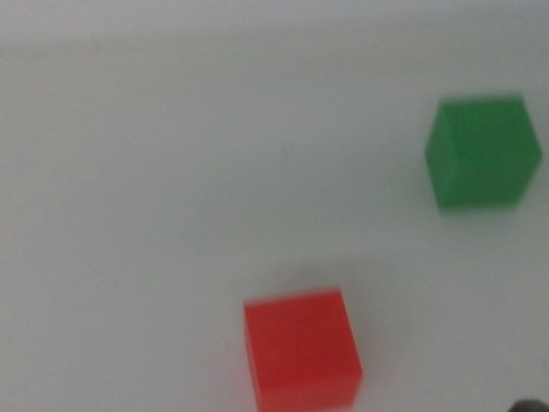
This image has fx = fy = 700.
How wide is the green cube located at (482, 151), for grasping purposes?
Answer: 73 mm
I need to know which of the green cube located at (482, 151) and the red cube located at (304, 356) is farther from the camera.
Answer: The green cube
